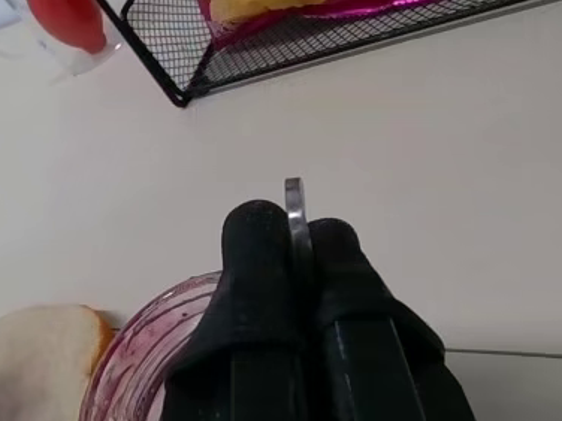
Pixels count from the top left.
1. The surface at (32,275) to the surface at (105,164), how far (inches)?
3.2 inches
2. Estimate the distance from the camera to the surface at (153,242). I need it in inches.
11.0 inches
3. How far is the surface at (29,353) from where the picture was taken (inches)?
9.8 inches
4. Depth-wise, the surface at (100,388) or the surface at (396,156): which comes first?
the surface at (100,388)
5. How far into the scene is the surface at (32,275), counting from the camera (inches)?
12.3 inches
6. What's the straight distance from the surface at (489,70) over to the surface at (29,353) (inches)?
9.1 inches
